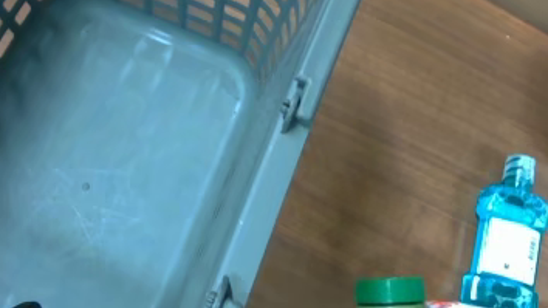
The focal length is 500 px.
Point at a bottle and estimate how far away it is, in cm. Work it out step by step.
Position in the image: (511, 209)
Edges: (478, 234), (541, 242)
Span in pixels = √((541 - 478)² + (242 - 234)²) = 64 px
True span ≈ 6.7 cm
Depth = focal length × true span / span in pixels = 500 × 6.7 / 64 = 52.3 cm
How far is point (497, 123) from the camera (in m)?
0.587
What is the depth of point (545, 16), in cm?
62.3
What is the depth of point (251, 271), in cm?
23.0
